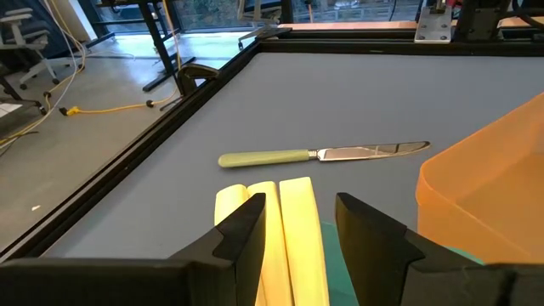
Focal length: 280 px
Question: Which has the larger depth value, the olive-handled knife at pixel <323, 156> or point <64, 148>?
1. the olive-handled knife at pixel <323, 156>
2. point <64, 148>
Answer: 2

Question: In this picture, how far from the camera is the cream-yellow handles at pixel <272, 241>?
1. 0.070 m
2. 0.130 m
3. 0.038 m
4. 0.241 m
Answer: 2

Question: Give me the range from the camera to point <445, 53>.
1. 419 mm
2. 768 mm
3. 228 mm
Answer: 1

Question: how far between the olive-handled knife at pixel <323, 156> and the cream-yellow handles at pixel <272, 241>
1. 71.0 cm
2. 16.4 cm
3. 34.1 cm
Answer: 2

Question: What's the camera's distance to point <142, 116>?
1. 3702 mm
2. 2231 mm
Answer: 2

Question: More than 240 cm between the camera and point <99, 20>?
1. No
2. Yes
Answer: 2

